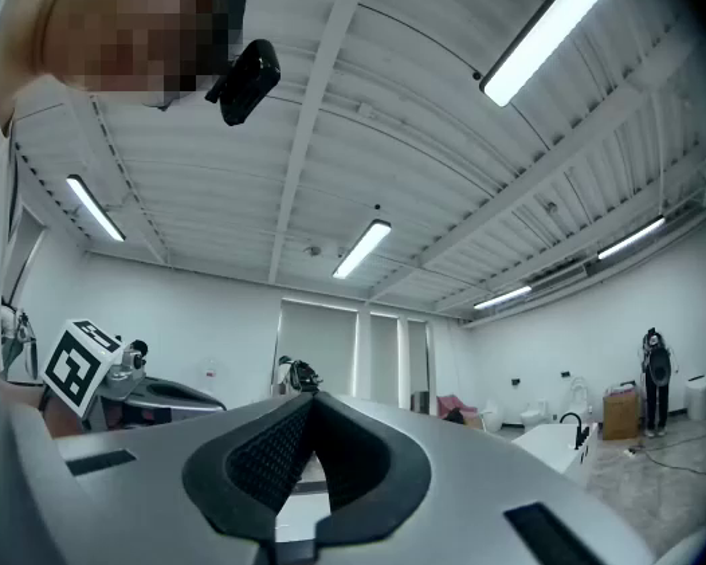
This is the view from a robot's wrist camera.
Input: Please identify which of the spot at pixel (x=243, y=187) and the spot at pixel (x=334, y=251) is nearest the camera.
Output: spot at pixel (x=243, y=187)
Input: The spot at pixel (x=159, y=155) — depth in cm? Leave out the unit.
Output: 114
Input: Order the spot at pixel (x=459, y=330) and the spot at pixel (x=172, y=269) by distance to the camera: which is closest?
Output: spot at pixel (x=172, y=269)
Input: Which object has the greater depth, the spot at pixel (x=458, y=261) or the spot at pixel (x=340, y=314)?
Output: spot at pixel (x=340, y=314)
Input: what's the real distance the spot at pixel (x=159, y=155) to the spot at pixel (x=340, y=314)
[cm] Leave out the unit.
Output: 336
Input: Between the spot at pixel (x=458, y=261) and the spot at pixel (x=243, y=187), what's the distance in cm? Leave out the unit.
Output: 287
